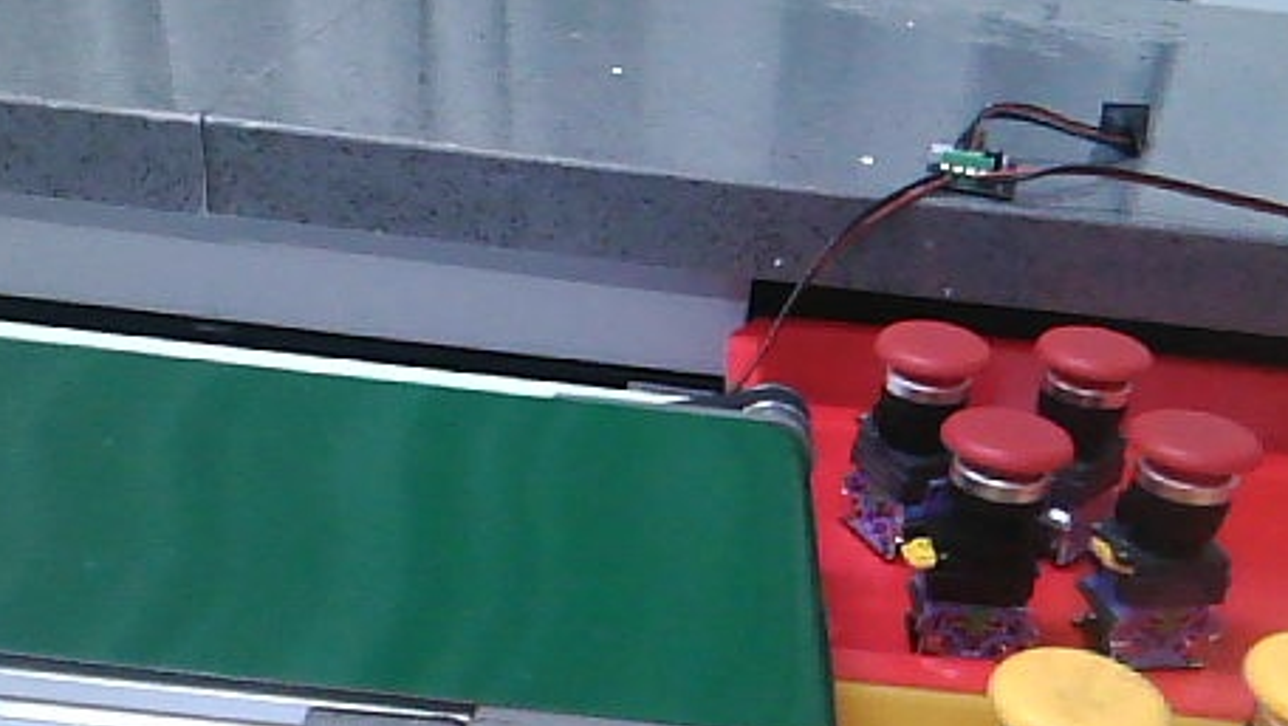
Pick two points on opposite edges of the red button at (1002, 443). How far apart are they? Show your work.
Actual size ≈ 3.6 cm
Edges: (947, 443), (1071, 443)
Size in pixels = 1071 − 947 = 124 px
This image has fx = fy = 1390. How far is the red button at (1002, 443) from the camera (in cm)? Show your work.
Distance = focal length × actual size / size in pixels = 1390 × 3.6 / 124 = 40.4 cm
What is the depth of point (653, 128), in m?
0.593
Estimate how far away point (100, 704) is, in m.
0.289
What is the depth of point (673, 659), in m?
0.308
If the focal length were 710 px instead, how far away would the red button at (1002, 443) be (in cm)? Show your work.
Distance = focal length × actual size / size in pixels = 710 × 3.6 / 124 = 20.6 cm
